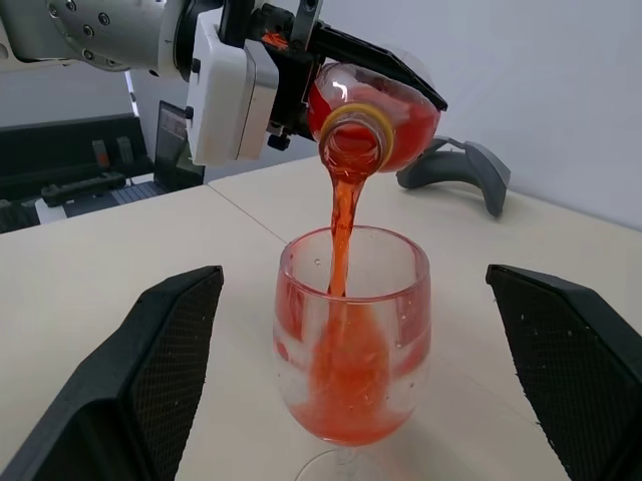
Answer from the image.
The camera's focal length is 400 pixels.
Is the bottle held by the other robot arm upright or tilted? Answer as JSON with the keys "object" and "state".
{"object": "bottle", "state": "tilted"}
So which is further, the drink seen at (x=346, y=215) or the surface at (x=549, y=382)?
The drink seen at (x=346, y=215)
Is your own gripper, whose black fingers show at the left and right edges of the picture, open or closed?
It is open.
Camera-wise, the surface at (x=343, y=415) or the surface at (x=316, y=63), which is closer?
The surface at (x=343, y=415)
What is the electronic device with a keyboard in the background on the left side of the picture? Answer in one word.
Laptop
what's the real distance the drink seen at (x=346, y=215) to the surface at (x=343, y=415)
About 3.3 in
